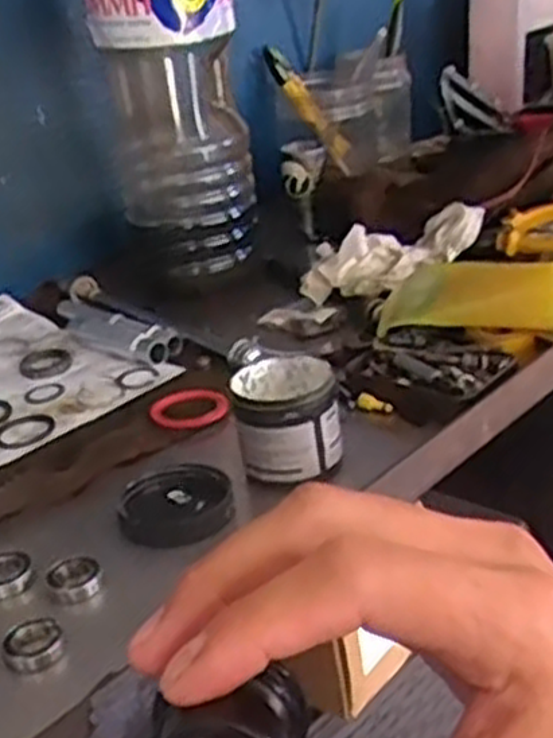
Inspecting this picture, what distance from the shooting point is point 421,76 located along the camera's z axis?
1.051 metres

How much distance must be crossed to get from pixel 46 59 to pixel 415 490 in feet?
1.534

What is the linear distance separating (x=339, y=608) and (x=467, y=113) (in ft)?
2.656

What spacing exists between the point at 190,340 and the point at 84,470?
0.165 meters

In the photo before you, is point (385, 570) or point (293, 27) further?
point (293, 27)

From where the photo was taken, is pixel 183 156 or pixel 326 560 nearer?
pixel 326 560

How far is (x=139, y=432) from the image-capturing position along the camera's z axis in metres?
0.539

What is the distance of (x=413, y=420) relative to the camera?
1.725 feet

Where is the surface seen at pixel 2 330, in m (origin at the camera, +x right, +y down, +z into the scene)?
(-0.200, -0.027, 0.712)

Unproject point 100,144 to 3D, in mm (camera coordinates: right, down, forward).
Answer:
(-141, -179, 785)

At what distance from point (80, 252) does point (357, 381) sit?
33.3 cm

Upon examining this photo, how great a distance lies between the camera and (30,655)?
1.267 ft

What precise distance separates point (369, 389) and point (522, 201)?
250 mm

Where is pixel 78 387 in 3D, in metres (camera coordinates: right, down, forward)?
(-0.122, 0.012, 0.601)

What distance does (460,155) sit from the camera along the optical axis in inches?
32.91

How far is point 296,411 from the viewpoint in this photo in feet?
1.538

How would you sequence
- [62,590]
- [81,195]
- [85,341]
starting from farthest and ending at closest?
1. [81,195]
2. [85,341]
3. [62,590]

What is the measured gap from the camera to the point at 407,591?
211 millimetres

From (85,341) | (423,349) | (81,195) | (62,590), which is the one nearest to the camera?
(62,590)

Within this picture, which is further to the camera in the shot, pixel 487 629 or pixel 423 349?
pixel 423 349

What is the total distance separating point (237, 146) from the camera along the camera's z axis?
0.726 m

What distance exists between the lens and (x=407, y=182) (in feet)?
2.905

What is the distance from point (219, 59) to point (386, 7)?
0.292 m
